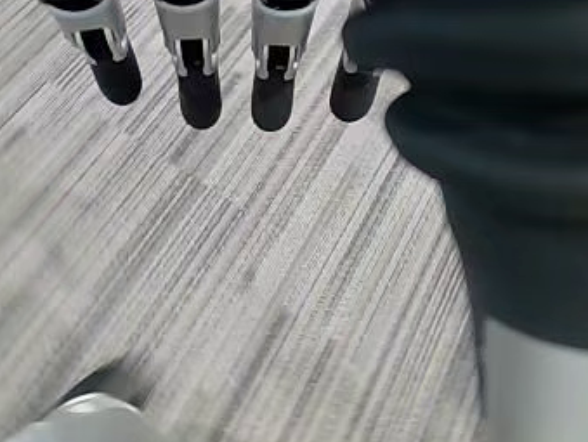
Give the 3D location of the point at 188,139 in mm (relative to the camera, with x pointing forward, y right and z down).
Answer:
(647, -131, -99)

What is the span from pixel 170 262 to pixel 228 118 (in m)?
0.200

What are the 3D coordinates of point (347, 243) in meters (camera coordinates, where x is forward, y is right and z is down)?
(0.668, 0.063, 0.028)

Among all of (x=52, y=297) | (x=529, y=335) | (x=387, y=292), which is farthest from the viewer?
(x=387, y=292)

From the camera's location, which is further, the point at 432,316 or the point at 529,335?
the point at 432,316

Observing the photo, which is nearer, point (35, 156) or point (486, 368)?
point (486, 368)

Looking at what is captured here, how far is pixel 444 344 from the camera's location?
665 millimetres

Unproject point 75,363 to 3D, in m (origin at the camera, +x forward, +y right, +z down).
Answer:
(0.537, -0.222, 0.144)

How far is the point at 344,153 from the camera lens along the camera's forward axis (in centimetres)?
70.7

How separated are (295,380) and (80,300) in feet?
0.807

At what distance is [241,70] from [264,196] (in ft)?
0.589

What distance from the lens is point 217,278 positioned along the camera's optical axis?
0.606 m

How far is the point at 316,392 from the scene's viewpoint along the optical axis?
1.968ft

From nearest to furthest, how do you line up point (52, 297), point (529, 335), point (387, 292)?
point (529, 335) < point (52, 297) < point (387, 292)

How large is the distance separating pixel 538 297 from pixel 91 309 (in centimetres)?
55.5

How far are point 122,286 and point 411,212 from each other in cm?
37.1

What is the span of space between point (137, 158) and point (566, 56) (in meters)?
0.612

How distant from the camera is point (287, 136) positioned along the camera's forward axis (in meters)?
0.690

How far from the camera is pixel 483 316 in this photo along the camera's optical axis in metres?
0.073

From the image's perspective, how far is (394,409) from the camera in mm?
620

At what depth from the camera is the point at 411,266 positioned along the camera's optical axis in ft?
2.246

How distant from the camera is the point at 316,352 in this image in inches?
24.15

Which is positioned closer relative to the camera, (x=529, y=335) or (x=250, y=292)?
(x=529, y=335)
